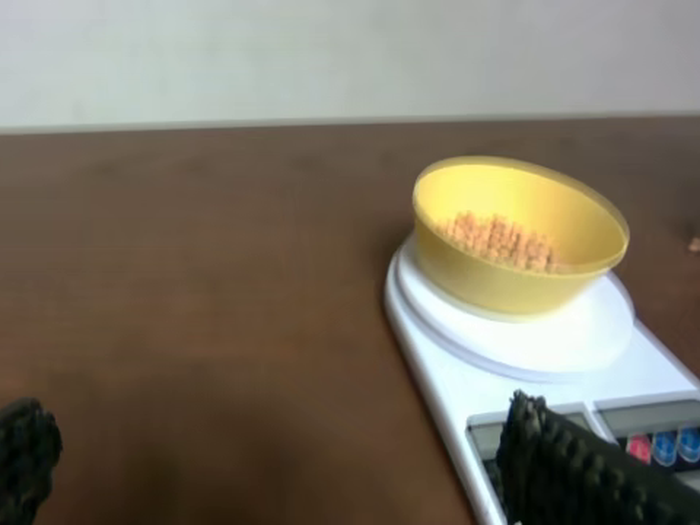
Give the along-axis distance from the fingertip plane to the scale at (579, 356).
~142 mm
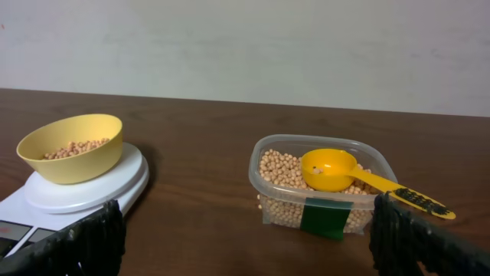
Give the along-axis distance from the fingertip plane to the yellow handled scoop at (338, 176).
~166 mm
